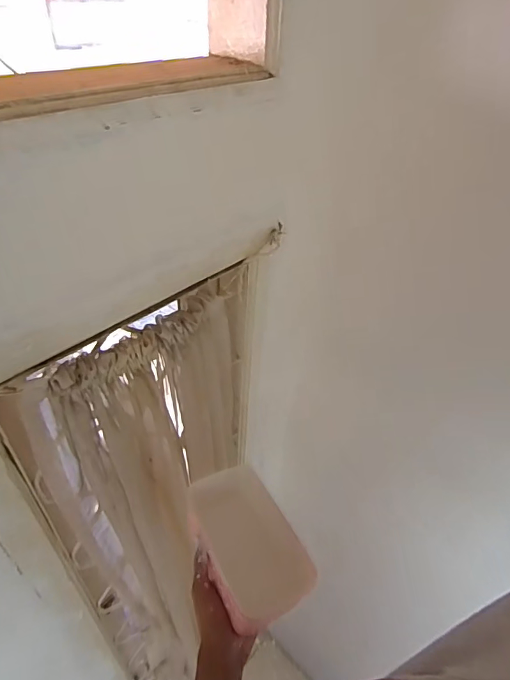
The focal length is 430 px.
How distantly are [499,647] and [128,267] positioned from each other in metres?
0.426

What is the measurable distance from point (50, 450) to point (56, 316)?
0.171 m

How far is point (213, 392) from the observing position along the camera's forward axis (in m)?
0.641

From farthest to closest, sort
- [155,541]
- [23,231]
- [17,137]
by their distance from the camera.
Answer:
[155,541] → [23,231] → [17,137]

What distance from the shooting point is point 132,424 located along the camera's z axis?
1.795ft

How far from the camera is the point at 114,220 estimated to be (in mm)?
407

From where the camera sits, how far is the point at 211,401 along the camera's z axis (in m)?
0.641

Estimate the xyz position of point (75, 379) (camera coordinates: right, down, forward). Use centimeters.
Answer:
(-18.6, 4.1, 44.7)

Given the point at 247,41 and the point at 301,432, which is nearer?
the point at 247,41

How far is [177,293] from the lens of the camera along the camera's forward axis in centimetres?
55.3

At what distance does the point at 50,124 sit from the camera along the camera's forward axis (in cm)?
33.2

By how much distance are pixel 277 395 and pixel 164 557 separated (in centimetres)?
43.2

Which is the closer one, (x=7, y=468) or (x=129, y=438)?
(x=7, y=468)

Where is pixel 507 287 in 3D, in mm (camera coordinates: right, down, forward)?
(308, -64, 529)

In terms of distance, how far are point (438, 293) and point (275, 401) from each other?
53.4 centimetres

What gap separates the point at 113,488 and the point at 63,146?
422 millimetres

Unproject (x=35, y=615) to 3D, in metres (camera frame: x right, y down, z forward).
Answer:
(-0.328, 0.411, 0.647)

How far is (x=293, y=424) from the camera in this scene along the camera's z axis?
3.435 ft

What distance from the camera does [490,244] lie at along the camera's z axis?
1.739ft

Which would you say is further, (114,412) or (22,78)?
(114,412)

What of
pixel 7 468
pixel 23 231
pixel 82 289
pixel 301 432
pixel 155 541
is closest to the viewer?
pixel 23 231

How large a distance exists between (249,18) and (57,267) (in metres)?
0.327

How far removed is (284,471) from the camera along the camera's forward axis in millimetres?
1110
